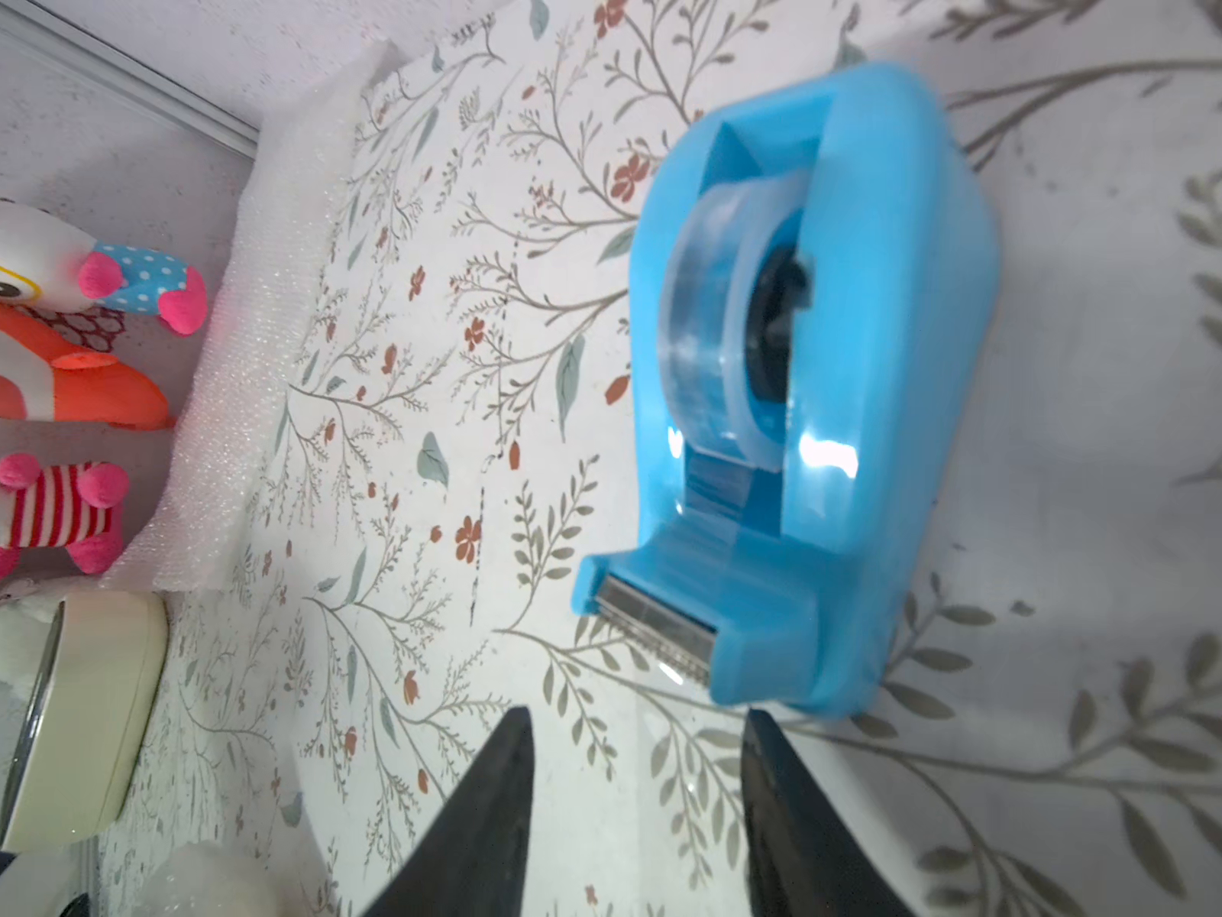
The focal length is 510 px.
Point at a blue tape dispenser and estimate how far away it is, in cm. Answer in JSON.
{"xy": [818, 243], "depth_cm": 7.4}
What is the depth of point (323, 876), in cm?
21.8
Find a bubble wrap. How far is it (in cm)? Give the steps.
Location: (176, 558)
Opposite edges: (160, 589), (344, 69)
Size in the image = √((344 - 160)² + (589 - 69)²) = 552 px
Real size ≈ 45.2 cm
Distance = focal length × real size / size in the image = 510 × 45.2 / 552 = 41.8 cm
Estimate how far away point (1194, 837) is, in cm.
6.9
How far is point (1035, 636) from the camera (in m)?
0.083
